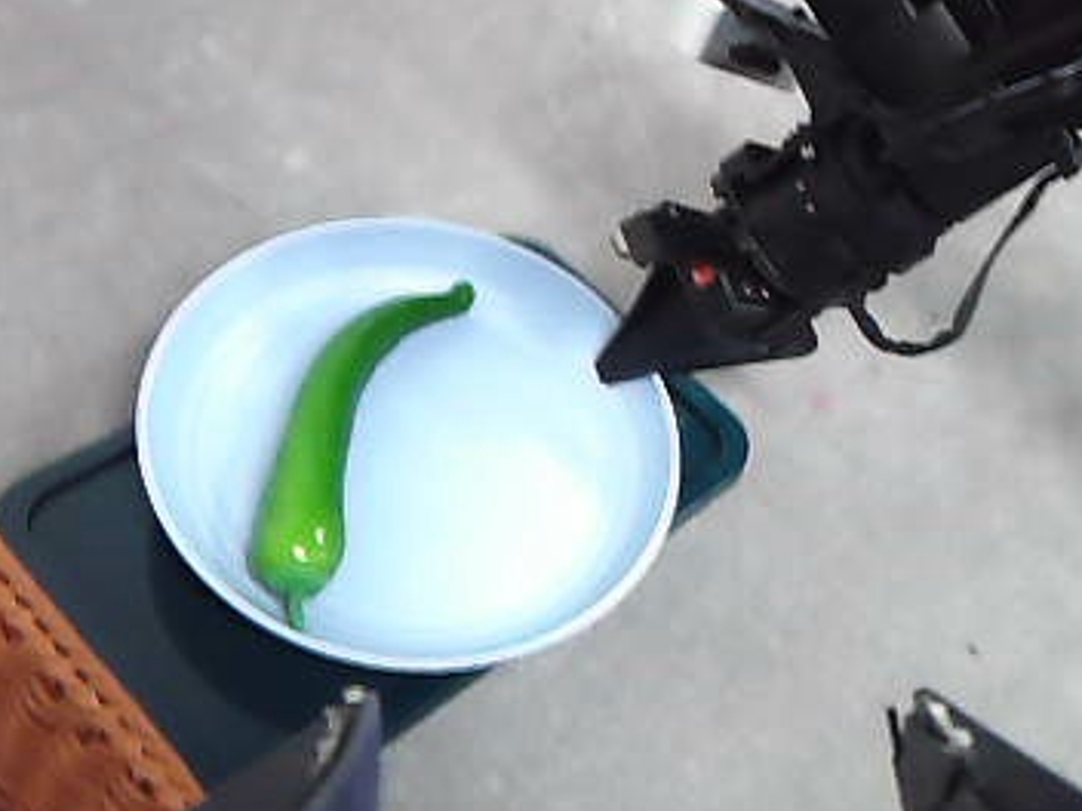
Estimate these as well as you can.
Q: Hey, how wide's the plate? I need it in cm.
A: 20.7 centimetres
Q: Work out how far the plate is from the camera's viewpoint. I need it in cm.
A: 56.9 centimetres
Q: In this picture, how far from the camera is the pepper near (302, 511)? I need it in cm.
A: 51.0 centimetres
